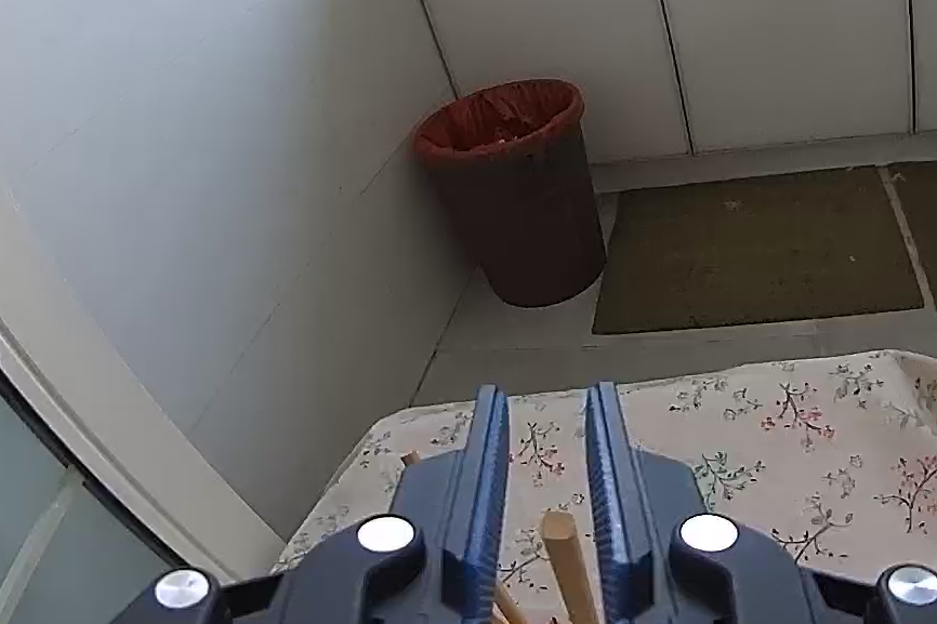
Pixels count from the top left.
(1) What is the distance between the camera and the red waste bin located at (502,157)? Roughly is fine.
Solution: 90 centimetres
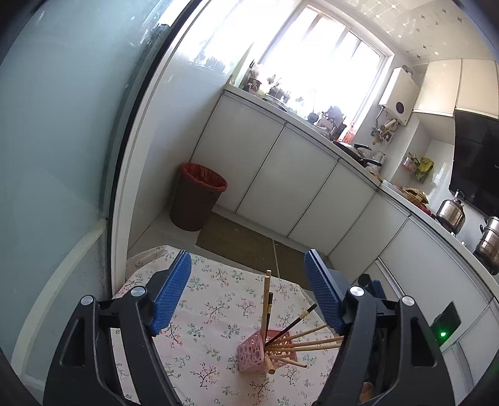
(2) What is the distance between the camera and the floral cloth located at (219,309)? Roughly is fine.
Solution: 41 centimetres
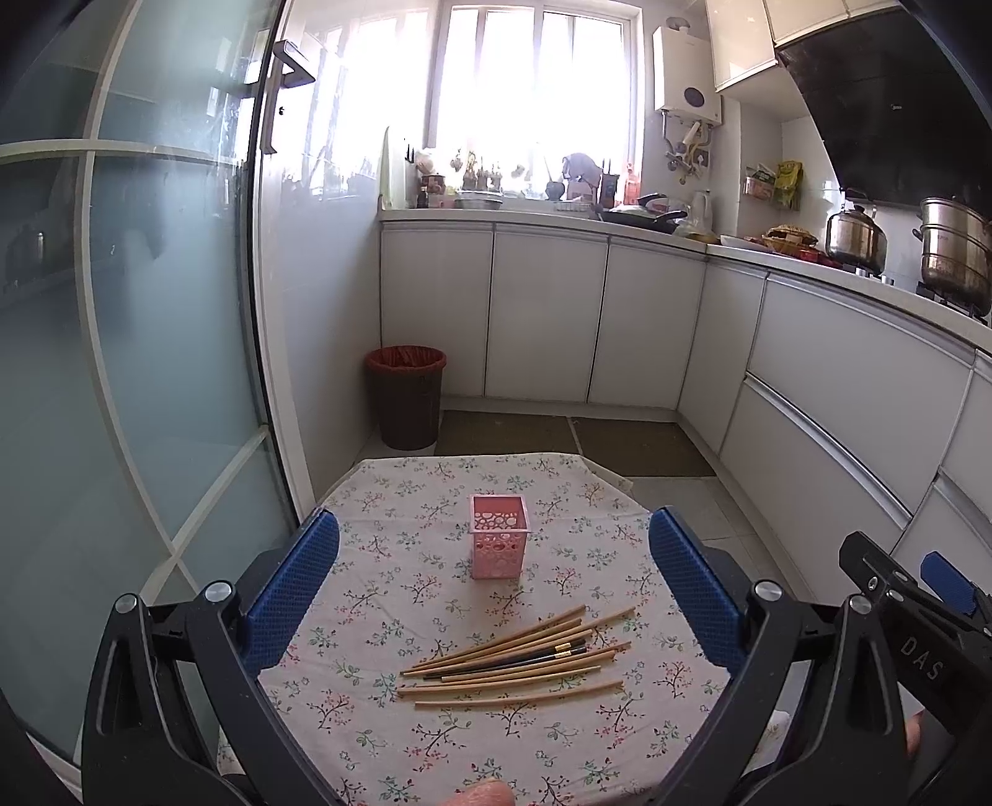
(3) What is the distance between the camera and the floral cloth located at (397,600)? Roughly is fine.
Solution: 46 centimetres
